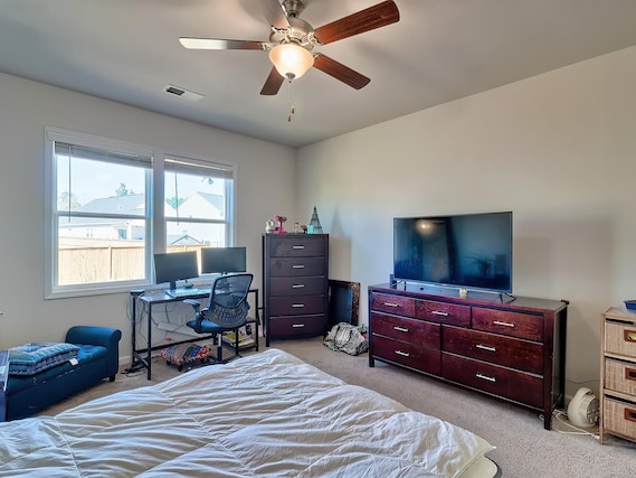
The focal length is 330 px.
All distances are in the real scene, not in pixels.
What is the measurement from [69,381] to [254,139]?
3.48 metres

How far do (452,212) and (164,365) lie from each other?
3510 millimetres

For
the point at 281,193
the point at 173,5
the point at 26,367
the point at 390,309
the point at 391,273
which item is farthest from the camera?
the point at 281,193

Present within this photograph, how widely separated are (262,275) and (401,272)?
2224 millimetres

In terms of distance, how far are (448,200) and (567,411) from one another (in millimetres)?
2069

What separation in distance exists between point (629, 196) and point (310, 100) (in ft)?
9.37

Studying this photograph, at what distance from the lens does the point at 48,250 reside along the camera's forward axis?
3.21 metres

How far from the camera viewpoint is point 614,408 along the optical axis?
211 centimetres

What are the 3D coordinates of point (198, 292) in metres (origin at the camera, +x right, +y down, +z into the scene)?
(-1.32, 0.59, 3.64)

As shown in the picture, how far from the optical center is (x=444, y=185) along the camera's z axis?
138 inches

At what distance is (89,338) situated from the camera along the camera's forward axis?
3159 millimetres

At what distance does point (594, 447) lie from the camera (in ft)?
6.96

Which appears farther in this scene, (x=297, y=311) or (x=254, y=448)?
(x=297, y=311)

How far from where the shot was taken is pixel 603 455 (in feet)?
6.70

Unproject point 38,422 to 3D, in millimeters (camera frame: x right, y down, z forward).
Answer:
(-1024, 673, 1219)

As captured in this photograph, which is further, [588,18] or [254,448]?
[588,18]

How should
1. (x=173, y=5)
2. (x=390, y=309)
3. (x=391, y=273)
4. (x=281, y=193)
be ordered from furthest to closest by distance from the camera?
(x=281, y=193)
(x=391, y=273)
(x=390, y=309)
(x=173, y=5)

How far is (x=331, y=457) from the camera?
100 cm

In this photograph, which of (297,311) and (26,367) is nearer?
(26,367)

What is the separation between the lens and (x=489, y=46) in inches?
95.1

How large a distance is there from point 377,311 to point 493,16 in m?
2.61

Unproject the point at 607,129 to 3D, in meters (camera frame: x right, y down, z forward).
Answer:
(2.27, -0.86, 2.51)

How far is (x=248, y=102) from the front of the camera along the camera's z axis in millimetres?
3470
